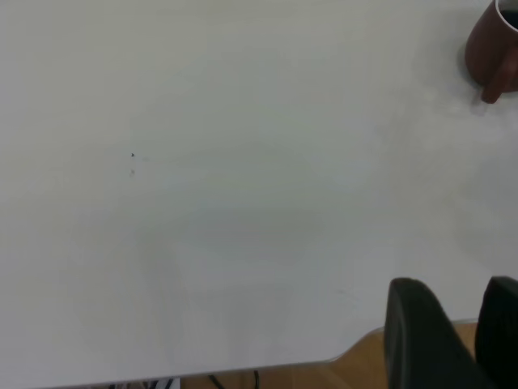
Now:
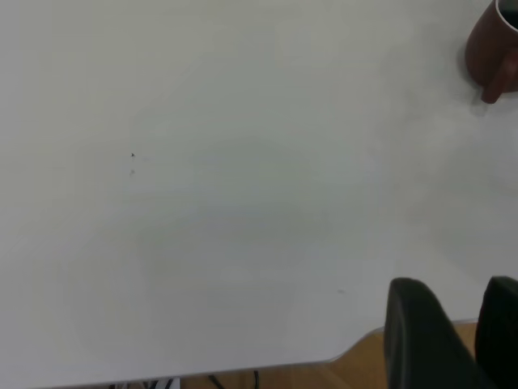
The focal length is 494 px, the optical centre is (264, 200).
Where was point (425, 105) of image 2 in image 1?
[425, 105]
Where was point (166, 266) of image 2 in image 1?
[165, 266]
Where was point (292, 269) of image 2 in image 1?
[292, 269]
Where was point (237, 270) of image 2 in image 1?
[236, 270]
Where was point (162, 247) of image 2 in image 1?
[161, 247]
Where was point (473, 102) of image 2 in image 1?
[474, 102]
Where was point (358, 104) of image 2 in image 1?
[358, 104]
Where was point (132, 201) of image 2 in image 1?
[131, 201]
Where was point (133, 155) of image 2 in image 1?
[132, 155]
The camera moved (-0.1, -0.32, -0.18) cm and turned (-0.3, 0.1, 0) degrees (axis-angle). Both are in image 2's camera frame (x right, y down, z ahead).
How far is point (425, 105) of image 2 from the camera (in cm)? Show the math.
Same point in image 1: (425, 105)
Lens distortion: small
Without the rotation = (425, 105) rotated by (0.3, -0.1, 0) degrees = (424, 102)
Parallax in y = 102 - 105 = -3 px, too small to triangulate
Estimated depth ≈ 56.9 cm
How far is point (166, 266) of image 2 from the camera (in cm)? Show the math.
Same point in image 1: (165, 266)
Lens distortion: small
Without the rotation = (165, 266) rotated by (0.3, -0.1, 0) degrees = (164, 263)
Parallax in y = 263 - 266 = -3 px, too small to triangulate
Estimated depth ≈ 48.6 cm
